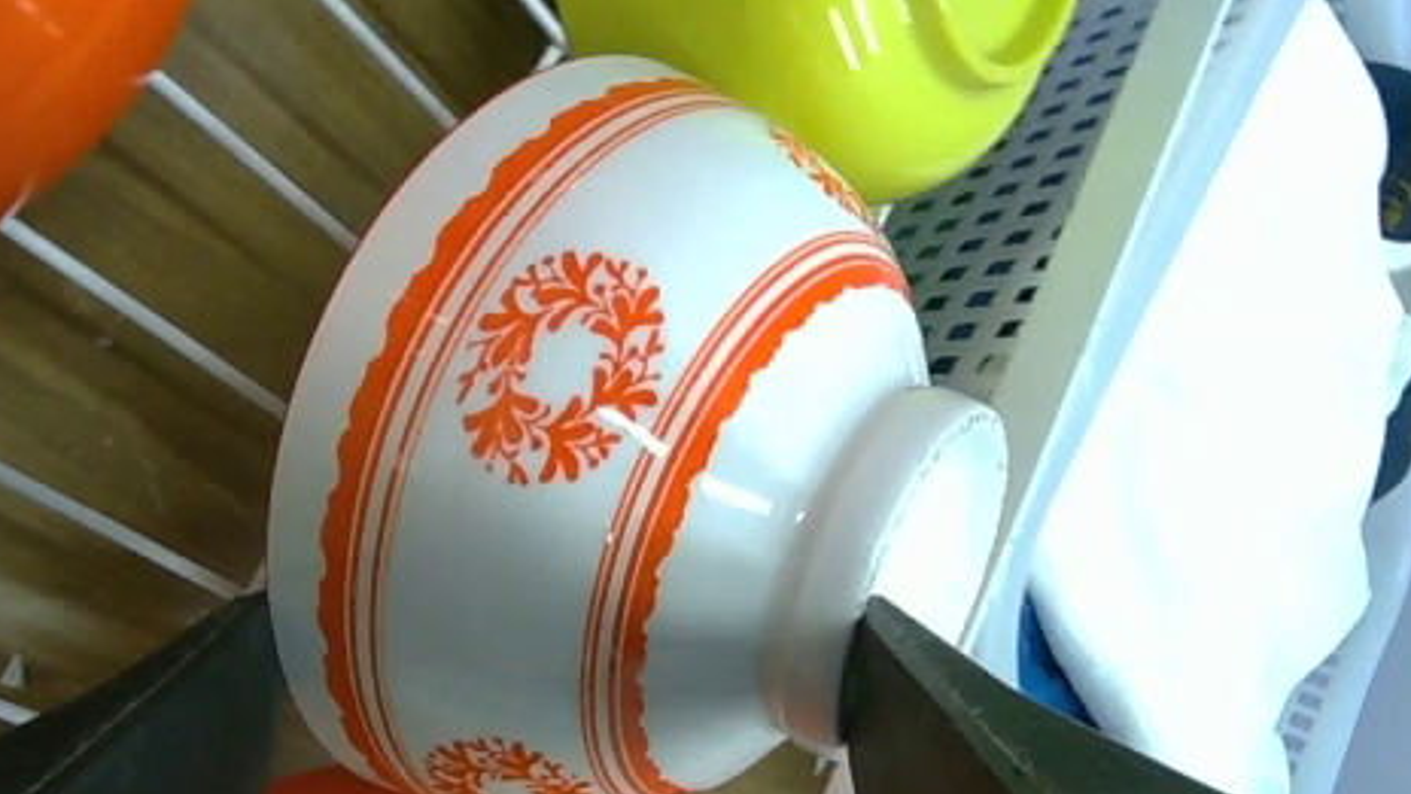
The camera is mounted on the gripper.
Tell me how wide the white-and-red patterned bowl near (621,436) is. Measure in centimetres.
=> Something like 9.6 centimetres.
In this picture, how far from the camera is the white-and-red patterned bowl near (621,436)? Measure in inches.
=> I'd estimate 5.2 inches.
